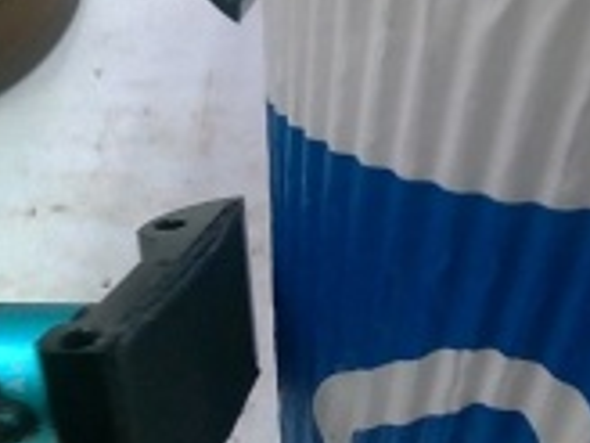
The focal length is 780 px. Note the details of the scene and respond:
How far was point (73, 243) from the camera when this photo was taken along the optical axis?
0.221 metres

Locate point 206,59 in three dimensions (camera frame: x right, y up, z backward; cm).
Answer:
(-2.5, 4.9, -24.5)

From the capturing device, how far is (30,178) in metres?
0.232

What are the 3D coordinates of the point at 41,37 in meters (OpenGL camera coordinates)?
(-0.071, 0.053, -0.245)

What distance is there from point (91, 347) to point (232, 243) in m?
0.028

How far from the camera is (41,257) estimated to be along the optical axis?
0.220 m

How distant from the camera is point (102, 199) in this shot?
22.6 cm

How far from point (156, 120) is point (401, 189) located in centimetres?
18.4

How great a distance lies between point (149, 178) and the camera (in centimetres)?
22.8

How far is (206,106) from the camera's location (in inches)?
9.34

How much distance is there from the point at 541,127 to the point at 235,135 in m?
0.183

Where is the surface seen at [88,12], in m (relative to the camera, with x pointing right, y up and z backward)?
(-0.062, 0.065, -0.259)

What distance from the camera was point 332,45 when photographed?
6.1 cm

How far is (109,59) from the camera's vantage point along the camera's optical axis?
0.816ft

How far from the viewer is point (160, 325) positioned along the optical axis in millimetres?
79

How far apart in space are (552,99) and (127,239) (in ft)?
0.585
